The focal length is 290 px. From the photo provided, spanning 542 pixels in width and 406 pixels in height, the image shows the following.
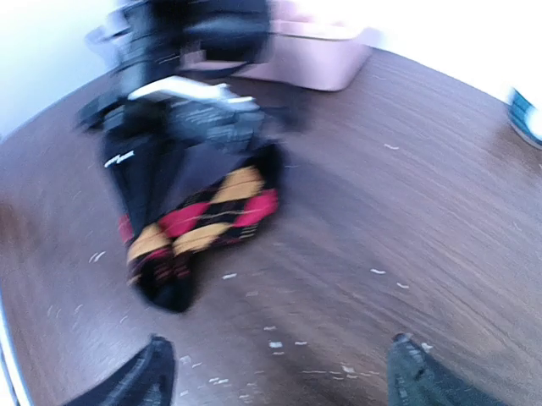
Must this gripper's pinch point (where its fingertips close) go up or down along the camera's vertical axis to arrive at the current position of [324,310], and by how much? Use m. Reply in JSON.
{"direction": "down", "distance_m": 0.019}

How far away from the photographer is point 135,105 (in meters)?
0.166

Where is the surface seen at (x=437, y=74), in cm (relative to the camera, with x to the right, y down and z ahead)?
(28.9, -22.6, 42.1)

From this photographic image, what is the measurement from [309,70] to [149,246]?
292 mm

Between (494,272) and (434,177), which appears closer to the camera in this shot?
(494,272)

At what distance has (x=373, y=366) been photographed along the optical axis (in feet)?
0.504

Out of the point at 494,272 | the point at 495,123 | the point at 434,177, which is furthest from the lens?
the point at 495,123

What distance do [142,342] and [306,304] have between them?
11.9 centimetres

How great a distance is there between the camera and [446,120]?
32.2 cm

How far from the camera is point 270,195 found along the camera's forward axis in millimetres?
238

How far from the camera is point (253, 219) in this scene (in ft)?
0.739

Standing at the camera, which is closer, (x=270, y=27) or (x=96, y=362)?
(x=96, y=362)

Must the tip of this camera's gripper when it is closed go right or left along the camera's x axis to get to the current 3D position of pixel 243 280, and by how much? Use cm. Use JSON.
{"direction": "left", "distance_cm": 2.5}

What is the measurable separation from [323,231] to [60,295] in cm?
23.4

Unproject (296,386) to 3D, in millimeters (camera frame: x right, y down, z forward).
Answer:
(13, 114, 150)

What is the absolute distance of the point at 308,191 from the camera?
0.252 meters

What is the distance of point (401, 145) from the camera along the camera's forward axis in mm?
289

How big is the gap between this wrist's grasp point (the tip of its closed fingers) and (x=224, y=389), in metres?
0.092

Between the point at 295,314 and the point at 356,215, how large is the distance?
98mm

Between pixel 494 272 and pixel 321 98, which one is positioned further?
pixel 321 98

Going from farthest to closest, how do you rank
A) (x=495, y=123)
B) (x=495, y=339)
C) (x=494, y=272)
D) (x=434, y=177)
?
(x=495, y=123) → (x=434, y=177) → (x=494, y=272) → (x=495, y=339)

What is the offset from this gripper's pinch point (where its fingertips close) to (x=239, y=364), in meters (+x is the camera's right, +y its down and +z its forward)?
(-0.024, 0.050, 0.069)

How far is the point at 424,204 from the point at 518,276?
111 millimetres

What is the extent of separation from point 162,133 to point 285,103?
0.671 feet

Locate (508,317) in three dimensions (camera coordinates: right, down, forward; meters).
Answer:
(0.179, 0.090, 0.157)

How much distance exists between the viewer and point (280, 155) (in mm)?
286

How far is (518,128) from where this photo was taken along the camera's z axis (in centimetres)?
29.0
